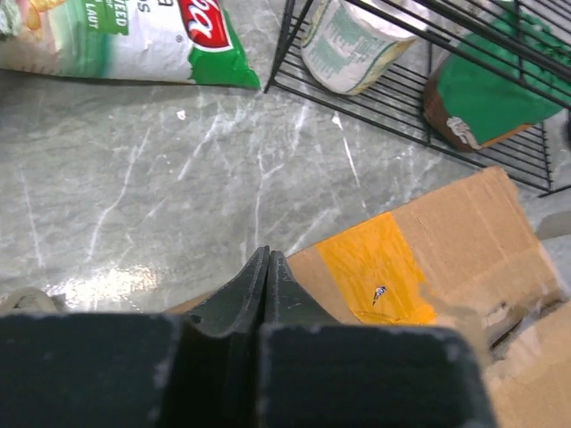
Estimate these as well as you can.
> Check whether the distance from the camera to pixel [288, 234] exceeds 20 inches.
no
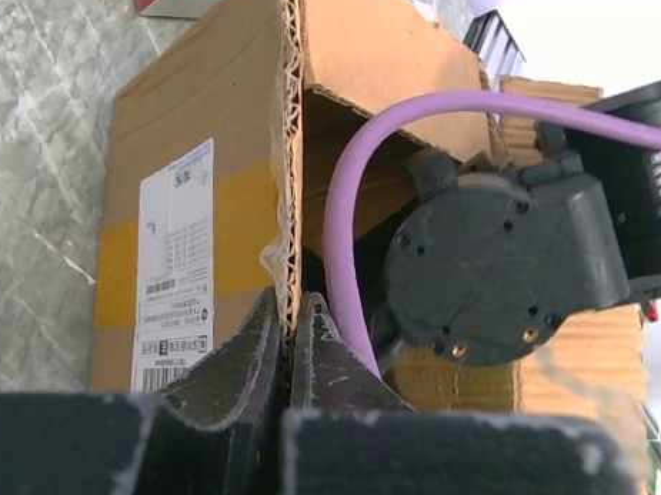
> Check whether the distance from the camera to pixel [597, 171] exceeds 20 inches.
no
